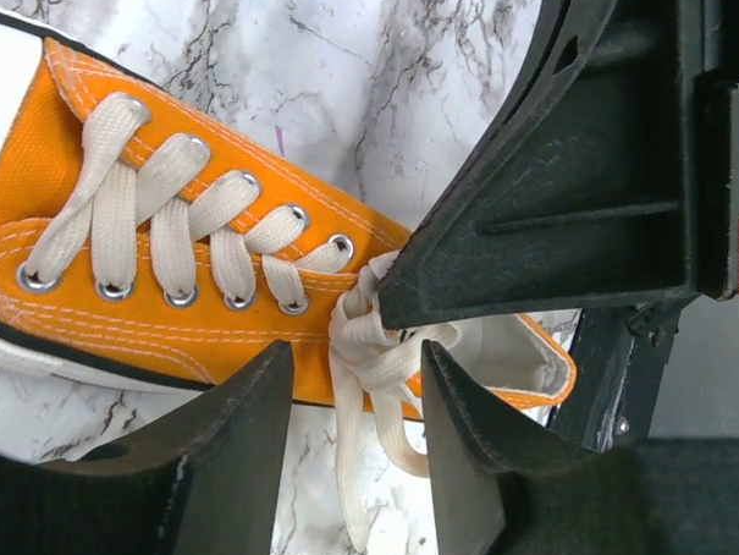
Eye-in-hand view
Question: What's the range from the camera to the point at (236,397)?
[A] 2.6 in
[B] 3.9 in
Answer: B

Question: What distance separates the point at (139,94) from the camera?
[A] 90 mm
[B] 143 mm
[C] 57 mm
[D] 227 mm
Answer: B

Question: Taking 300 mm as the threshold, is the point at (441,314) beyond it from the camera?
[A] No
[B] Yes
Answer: A

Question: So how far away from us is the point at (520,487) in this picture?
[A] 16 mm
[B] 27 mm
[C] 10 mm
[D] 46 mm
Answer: D

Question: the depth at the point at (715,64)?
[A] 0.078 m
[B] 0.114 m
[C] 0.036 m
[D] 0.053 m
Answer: B

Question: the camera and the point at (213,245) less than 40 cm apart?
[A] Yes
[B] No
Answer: A

